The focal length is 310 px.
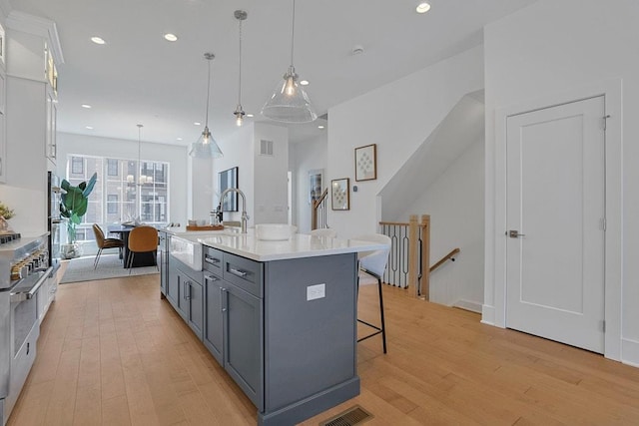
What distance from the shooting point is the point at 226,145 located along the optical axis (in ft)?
27.1

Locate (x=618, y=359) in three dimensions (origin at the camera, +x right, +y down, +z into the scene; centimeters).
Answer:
(227, 111, 238)

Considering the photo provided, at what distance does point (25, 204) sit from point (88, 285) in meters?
2.09

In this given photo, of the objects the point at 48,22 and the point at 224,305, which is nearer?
the point at 224,305

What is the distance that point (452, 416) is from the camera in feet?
5.70

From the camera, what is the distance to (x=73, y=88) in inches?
194

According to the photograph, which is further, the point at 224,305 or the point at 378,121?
the point at 378,121

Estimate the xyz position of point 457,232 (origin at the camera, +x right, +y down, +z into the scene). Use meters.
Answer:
(2.37, 0.34, 5.36)

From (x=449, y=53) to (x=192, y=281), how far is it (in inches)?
151

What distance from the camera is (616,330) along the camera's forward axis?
240 centimetres

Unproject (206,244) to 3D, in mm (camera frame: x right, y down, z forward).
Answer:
(-814, 230, 2250)

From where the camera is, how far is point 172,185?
9125 mm

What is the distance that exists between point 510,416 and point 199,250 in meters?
2.23

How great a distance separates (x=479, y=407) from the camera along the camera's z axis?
1816mm

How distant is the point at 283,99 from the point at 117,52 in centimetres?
263

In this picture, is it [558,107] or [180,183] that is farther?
[180,183]

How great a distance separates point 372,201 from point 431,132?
135 cm

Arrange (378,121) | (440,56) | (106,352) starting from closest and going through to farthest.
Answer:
(106,352), (440,56), (378,121)

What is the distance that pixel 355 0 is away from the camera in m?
2.84

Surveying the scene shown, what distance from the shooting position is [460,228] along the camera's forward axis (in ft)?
17.5

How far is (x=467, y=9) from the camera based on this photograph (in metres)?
2.96

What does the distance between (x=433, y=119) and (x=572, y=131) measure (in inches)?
66.2

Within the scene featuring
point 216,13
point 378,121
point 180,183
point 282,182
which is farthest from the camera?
point 180,183
